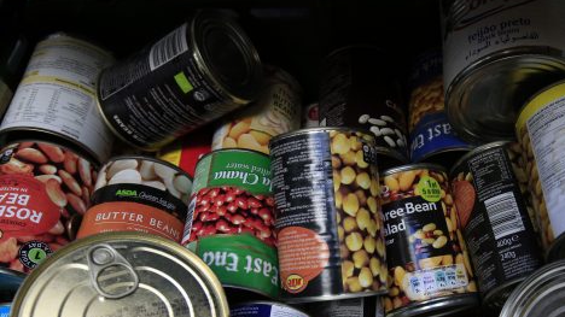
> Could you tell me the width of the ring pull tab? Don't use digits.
two centimetres
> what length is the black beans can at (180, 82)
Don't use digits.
eleven centimetres
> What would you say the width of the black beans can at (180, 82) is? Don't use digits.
six centimetres
